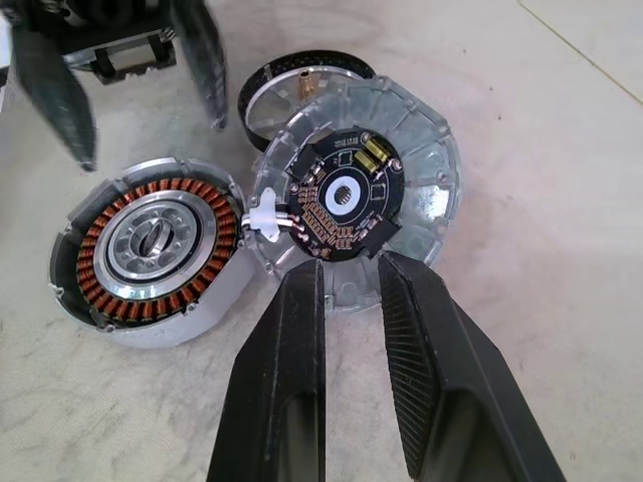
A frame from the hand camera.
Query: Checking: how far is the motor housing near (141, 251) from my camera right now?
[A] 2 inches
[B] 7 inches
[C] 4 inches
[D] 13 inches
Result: [B]
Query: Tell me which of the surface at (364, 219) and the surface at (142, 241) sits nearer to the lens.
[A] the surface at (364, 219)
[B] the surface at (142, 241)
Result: [A]
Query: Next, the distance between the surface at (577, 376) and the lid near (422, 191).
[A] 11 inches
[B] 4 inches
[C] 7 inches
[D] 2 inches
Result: [B]
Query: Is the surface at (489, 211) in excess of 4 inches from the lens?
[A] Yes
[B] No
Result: [A]
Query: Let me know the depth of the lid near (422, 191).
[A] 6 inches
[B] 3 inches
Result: [A]
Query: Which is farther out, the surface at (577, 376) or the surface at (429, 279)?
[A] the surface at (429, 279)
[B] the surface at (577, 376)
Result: [B]
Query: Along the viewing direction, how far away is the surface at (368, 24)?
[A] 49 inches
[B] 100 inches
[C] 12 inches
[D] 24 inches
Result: [C]
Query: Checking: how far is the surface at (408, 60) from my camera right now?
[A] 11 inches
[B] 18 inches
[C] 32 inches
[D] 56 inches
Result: [A]
